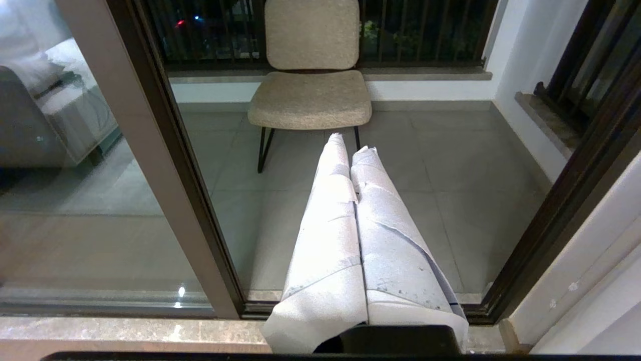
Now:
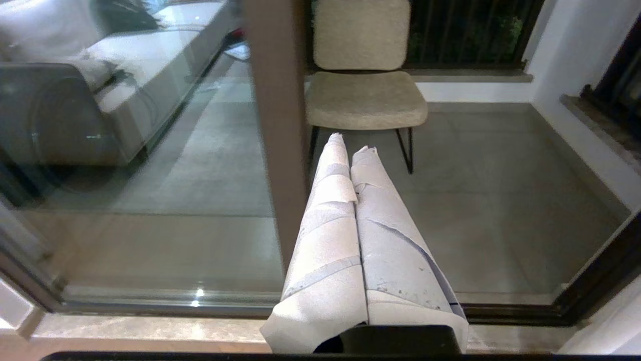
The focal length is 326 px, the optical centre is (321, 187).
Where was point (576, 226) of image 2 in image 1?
[520, 225]
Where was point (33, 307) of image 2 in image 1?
out of view
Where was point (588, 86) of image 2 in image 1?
[540, 83]
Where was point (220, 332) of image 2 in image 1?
[145, 332]
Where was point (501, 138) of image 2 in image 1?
[458, 136]
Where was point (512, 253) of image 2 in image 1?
[451, 252]
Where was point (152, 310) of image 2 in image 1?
[79, 310]
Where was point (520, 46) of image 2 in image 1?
[479, 45]
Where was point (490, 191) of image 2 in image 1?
[438, 190]
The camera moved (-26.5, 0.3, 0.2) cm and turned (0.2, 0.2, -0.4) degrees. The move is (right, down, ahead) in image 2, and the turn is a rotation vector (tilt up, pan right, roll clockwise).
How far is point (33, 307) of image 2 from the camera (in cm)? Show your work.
In image 1: out of view, so can't triangulate
Depth by eye ≈ 104.8 cm
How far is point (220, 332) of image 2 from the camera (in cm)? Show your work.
In image 1: (145, 332)
Lens distortion: small
Without the rotation = (145, 332) rotated by (-0.2, -0.2, 0.4) degrees = (142, 332)
Parallax in x = 142 - 220 = -78 px
Pixels from centre = 142 - 321 = -179 px
Depth = (focal length · move right - pixels from centre · move ahead) / parallax = (326 · (-26.5) - (-179) · 0.2) / (-78) = (-8639 - (-35.8)) / (-78) = -8603.2 / (-78) = 110.3 cm
